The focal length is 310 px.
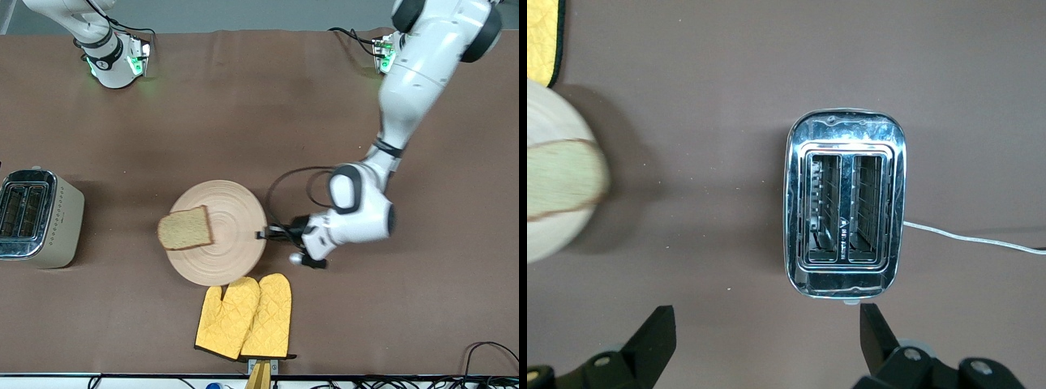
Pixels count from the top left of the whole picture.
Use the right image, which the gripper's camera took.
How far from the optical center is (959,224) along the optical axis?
584mm

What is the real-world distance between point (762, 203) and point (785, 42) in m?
0.28

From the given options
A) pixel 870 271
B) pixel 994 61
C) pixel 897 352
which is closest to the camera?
pixel 897 352

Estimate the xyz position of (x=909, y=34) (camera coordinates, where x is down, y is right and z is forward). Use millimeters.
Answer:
(-279, 209, 538)

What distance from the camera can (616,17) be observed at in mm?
533

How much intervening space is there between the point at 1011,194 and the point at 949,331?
0.948 feet

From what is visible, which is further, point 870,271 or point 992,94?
point 992,94

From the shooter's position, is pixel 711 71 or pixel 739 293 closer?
pixel 711 71

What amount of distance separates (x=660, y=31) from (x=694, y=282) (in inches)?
17.89

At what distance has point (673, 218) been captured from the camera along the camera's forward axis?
580mm

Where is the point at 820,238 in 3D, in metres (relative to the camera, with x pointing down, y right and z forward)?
(0.068, 0.050, 0.496)

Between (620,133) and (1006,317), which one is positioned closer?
(620,133)

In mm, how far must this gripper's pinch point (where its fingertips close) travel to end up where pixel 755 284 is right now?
453

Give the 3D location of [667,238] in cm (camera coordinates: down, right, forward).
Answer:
(8.0, -22.6, 58.5)

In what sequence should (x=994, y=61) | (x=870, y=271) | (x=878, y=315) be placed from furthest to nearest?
(x=994, y=61)
(x=870, y=271)
(x=878, y=315)

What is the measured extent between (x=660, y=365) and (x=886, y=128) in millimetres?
345

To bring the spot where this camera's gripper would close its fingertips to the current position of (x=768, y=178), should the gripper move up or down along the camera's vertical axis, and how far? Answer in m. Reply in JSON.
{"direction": "up", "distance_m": 0.091}

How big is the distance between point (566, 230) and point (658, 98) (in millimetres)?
291

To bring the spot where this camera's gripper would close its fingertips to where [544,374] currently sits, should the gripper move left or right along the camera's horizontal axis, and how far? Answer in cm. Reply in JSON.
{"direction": "left", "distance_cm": 6.5}

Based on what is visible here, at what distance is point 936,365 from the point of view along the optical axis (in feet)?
0.34

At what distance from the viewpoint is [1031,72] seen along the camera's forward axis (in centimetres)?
54.6

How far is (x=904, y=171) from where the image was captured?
1.302 feet

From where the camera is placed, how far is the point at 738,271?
0.60 m

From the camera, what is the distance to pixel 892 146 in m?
0.39

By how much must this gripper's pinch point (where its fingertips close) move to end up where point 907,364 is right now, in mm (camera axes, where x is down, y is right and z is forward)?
(-6, 49, -64)

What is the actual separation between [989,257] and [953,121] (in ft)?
0.88

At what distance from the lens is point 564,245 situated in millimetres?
586
